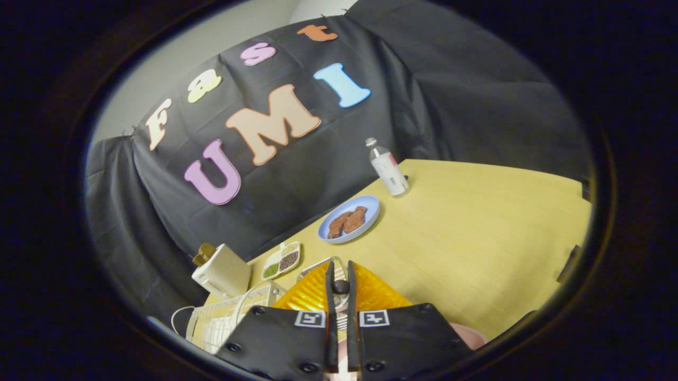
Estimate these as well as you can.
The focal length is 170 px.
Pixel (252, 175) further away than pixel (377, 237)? yes
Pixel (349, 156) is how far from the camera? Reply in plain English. Close to 73.7 centimetres.
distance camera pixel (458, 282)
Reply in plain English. Around 17.2 centimetres.
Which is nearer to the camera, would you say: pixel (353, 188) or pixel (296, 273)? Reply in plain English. Going with pixel (296, 273).
